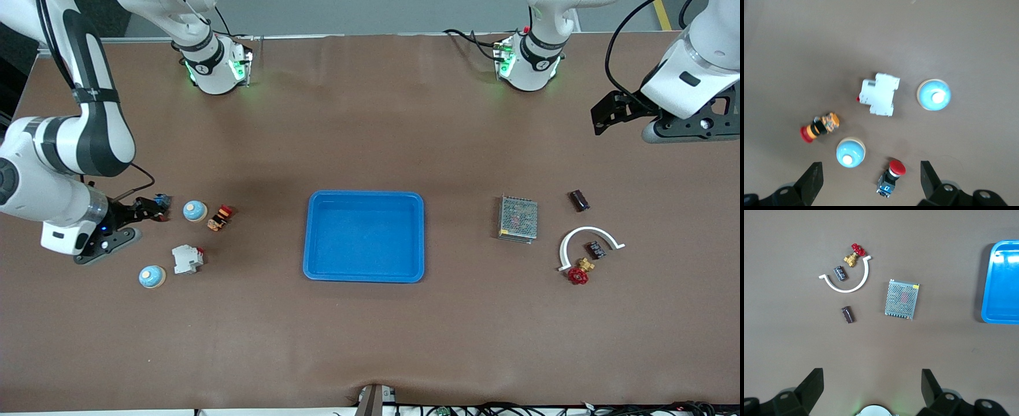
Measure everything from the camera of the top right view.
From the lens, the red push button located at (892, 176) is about thirty-five centimetres away.
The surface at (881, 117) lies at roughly thirty-six centimetres from the camera.
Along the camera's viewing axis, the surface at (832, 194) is forty centimetres out.
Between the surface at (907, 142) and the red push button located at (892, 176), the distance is eight centimetres.
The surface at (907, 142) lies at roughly thirty-seven centimetres from the camera.
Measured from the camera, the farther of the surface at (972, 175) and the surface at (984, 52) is the surface at (972, 175).
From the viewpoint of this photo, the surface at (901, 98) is thirty-five centimetres away.
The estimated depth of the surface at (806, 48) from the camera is thirty-three centimetres.
